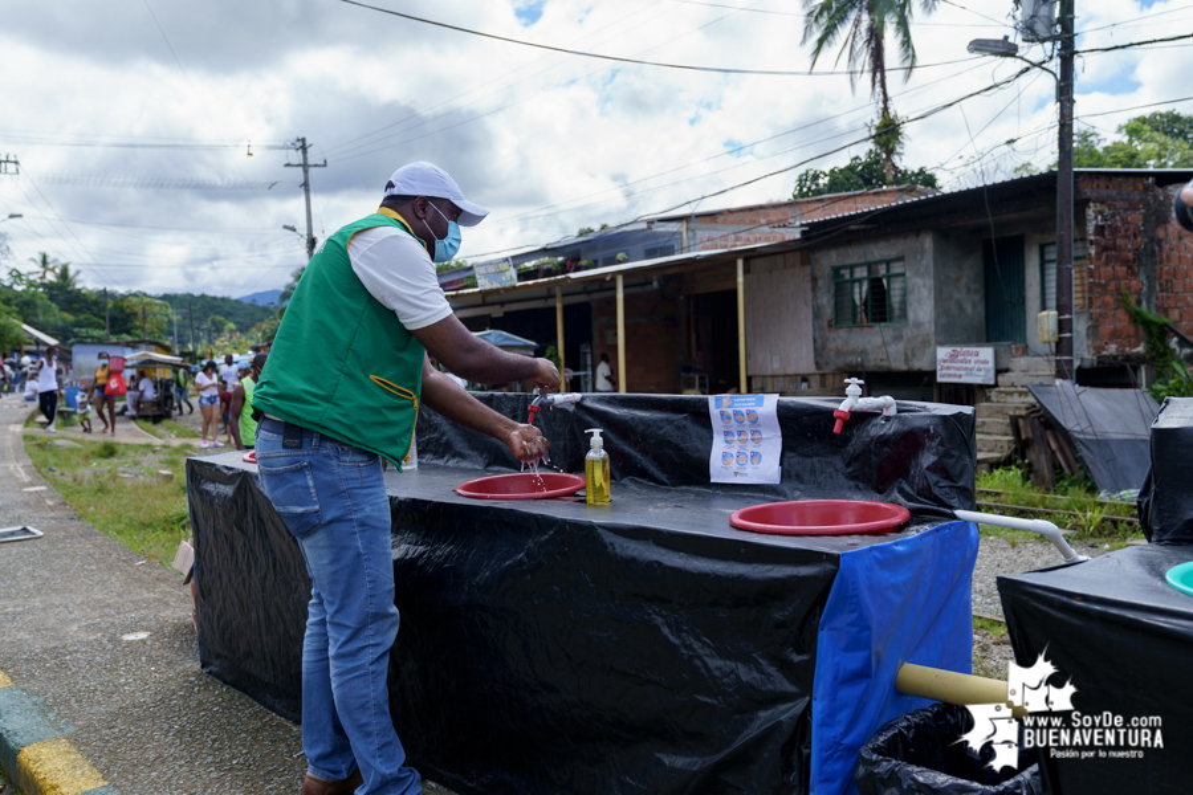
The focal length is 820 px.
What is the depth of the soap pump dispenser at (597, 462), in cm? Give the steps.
Endpoints: (598, 428), (597, 505)
Real size ≈ 24.9 cm
Size in the image = sqrt((598 - 597)^2 + (505 - 428)^2) = 77 px
Depth = focal length * real size / size in the image = 820 * 24.9 / 77 = 265.2 cm
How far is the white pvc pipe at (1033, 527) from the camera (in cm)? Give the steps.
Endpoints: (956, 510), (1083, 560)
Real size ≈ 34.1 cm
Size in the image = sqrt((1083 - 956)^2 + (560 - 510)^2) = 136 px
Depth = focal length * real size / size in the image = 820 * 34.1 / 136 = 205.6 cm
